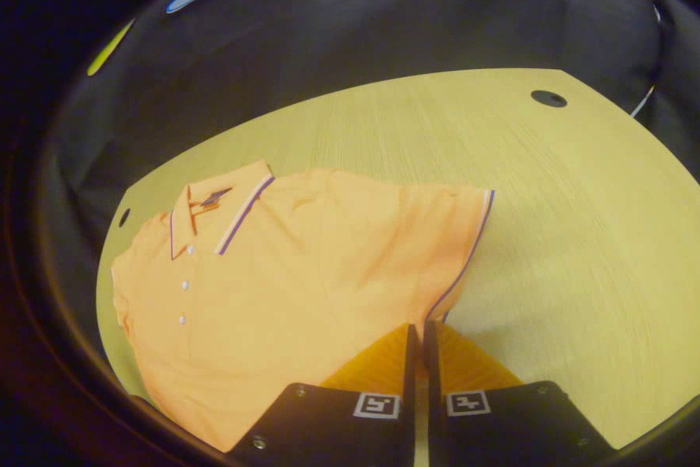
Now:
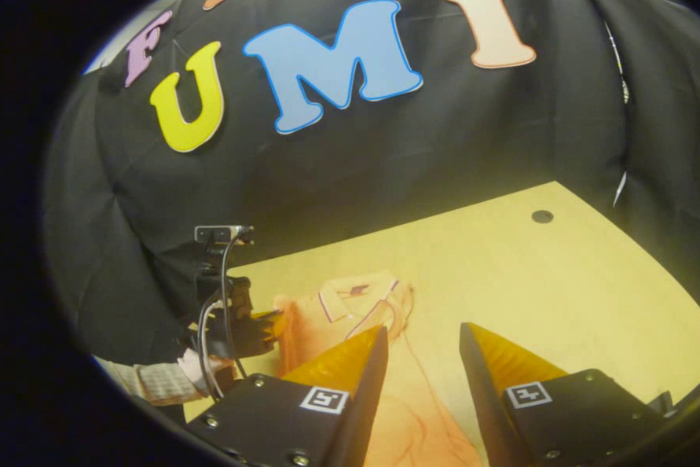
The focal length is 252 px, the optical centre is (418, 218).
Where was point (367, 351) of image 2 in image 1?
moved
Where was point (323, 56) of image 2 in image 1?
out of view
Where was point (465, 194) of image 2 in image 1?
[420, 58]
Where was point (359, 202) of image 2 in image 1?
[255, 70]
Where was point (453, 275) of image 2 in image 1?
[368, 171]
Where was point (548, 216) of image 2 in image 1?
[556, 99]
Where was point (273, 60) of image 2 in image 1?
out of view
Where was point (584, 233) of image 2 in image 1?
[617, 137]
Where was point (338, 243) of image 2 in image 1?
[228, 134]
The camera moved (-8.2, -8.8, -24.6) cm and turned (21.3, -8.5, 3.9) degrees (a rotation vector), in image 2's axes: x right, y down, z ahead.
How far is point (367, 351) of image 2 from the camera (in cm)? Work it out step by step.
In image 1: it moved, so can't triangulate
Depth by eye ≈ 11.4 cm
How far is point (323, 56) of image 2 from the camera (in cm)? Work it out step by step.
In image 1: out of view, so can't triangulate
Depth by eye ≈ 44.1 cm
